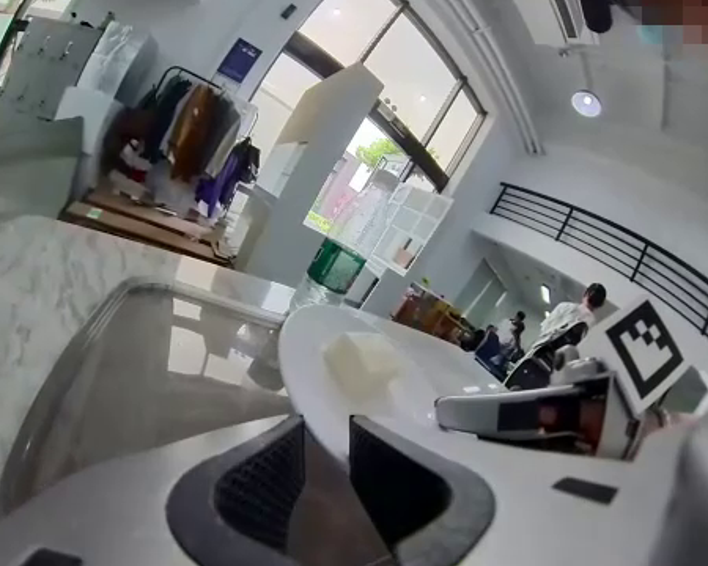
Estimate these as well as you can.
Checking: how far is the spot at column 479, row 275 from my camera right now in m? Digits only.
5.99
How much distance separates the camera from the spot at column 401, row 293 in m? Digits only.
3.13
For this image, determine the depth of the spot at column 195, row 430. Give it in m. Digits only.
0.11
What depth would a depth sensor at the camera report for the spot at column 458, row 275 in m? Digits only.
5.47
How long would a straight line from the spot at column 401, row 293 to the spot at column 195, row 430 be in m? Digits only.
3.11
